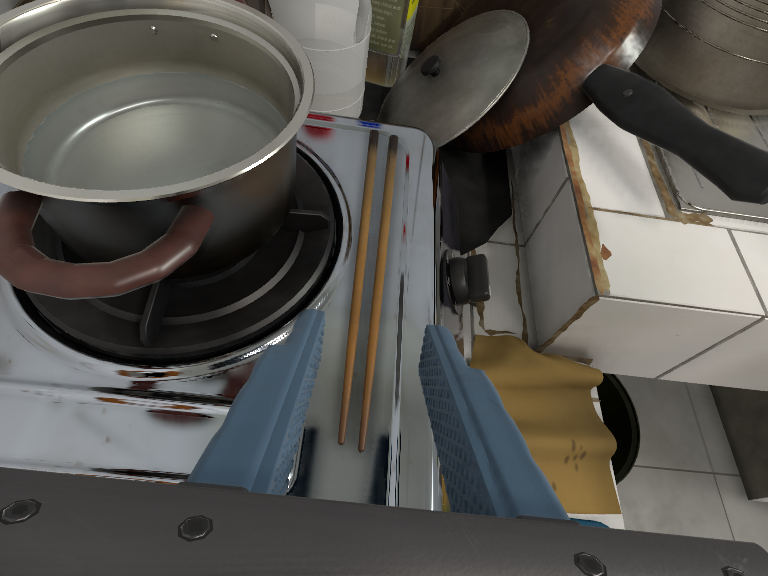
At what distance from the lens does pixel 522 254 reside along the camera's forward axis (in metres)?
0.48

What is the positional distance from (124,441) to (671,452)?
4.118ft

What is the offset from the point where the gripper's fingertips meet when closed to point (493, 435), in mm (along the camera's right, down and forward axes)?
(34, 14, -88)

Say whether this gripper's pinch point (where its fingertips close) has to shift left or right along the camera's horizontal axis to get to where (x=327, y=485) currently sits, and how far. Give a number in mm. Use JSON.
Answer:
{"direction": "left", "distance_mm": 26}

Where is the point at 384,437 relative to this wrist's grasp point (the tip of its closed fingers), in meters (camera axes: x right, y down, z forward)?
(0.005, 0.064, 0.061)

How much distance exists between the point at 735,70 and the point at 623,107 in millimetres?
184

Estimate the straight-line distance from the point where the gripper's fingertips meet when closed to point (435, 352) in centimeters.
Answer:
4.0

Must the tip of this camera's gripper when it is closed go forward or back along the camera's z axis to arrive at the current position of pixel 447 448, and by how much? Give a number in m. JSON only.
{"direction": "back", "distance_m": 0.072}

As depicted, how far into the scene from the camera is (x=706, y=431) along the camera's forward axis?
1155mm

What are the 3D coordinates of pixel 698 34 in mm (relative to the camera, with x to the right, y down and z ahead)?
(317, -255, 455)

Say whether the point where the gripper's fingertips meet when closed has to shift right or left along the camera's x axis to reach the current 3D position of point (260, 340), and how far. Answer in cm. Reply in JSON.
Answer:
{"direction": "left", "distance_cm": 7.3}

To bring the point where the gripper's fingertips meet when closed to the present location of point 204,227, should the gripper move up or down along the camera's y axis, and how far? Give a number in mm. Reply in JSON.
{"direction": "up", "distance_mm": 54}

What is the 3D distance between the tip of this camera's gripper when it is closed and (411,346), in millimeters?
97

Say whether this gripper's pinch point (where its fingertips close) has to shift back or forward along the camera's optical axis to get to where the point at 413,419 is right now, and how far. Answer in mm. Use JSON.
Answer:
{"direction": "forward", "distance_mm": 67}

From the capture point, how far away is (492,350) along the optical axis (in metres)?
0.41

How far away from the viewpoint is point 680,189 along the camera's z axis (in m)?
0.40

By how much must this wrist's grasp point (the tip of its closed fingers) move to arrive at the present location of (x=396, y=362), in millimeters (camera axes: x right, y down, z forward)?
(13, 24, 87)

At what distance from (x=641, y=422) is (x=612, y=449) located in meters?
0.94

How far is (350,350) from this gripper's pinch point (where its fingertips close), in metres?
0.08

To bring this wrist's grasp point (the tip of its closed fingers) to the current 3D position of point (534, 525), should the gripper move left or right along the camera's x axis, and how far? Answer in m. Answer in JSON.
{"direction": "right", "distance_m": 0.030}
